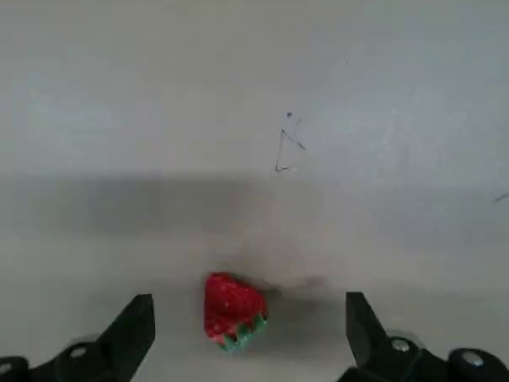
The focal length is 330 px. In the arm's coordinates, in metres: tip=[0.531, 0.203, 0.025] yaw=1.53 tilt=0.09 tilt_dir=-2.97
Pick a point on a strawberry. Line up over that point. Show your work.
Strawberry: pixel (233, 309)
Spot straight below the gripper: (253, 292)
Gap right in the picture ≈ -0.009 m
Gap up in the picture ≈ -0.006 m
Picture right, in the arm's axes = (cos(yaw), sin(yaw)) = (cos(1.53), sin(1.53)) = (0.041, 0.999)
Picture up, in the arm's axes = (-sin(yaw), cos(yaw)) = (-0.999, 0.041)
Move = gap right × picture right + gap up × picture up = -0.009 × (0.041, 0.999) + (-0.006) × (-0.999, 0.041) = (0.006, -0.009) m
Target = tip + move = (0.531, 0.203) + (0.006, -0.009) = (0.537, 0.194) m
Distance to move = √(0.006² + (-0.009)²) = 0.011 m
Lined up already (within 0.02 m)? 0.011 < 0.02, so yes
